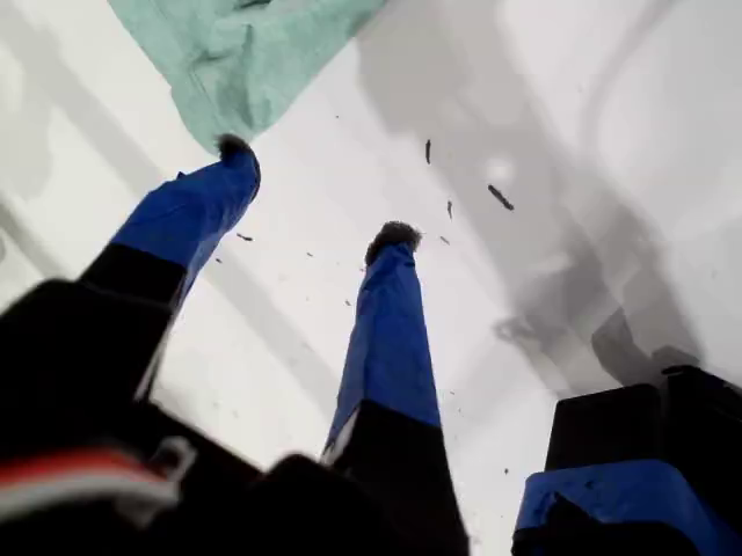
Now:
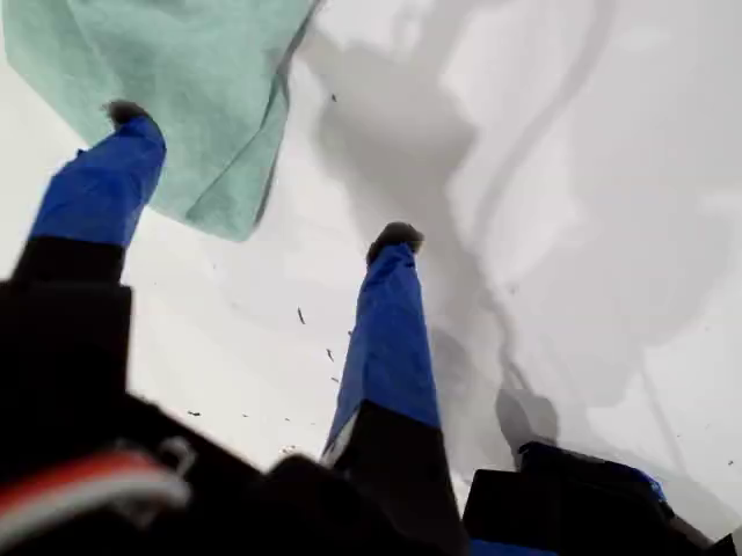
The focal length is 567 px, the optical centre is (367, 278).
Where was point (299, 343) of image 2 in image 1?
[441, 198]
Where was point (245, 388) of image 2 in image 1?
[348, 235]
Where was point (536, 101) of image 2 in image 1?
out of view
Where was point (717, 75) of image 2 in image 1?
out of view
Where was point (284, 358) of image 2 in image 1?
[413, 212]
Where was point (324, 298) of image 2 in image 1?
[500, 146]
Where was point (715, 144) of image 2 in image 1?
out of view
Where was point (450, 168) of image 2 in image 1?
out of view
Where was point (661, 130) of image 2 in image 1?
out of view
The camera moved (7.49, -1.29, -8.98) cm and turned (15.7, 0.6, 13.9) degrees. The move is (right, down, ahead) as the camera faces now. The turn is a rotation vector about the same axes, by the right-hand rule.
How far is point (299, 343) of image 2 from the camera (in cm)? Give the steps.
Same point in image 1: (441, 198)
Lens distortion: small
Without the rotation = (441, 198) rotated by (-15.7, -0.6, -13.9) degrees = (432, 338)
Disparity in x = 432 − 299 = 133 px
Pixels from centre = 432 − 367 = 65 px
Depth = (focal length × move right − pixels from centre × move ahead) ÷ disparity = (567 × 7.49 − 65 × (-8.98)) ÷ 133 = (4246.83 − (-583.7)) ÷ 133 = 4830.53 ÷ 133 = 36.3 cm
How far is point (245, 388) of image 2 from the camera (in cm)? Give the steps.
Same point in image 1: (348, 235)
Lens distortion: small
Without the rotation = (348, 235) rotated by (-15.7, -0.6, -13.9) degrees = (351, 397)
Disparity in x = 351 − 245 = 106 px
Pixels from centre = 351 − 367 = -16 px
Depth = (focal length × move right − pixels from centre × move ahead) ÷ disparity = (567 × 7.49 − (-16) × (-8.98)) ÷ 106 = (4246.83 − 143.68) ÷ 106 = 4103.15 ÷ 106 = 38.7 cm
